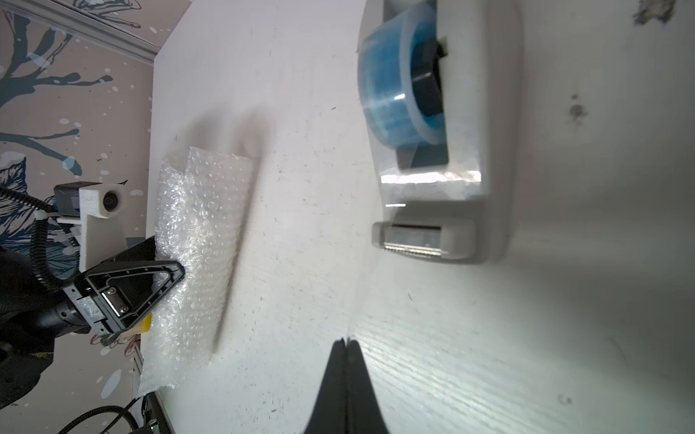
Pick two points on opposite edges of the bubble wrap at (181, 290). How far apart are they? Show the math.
Actual size ≈ 24.3 cm
Endpoints: (162, 385), (210, 152)
Size in pixels = √((210 - 162)² + (385 - 152)²) = 238 px
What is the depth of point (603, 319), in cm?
9.0
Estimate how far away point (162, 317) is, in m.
0.26
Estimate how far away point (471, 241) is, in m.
0.09
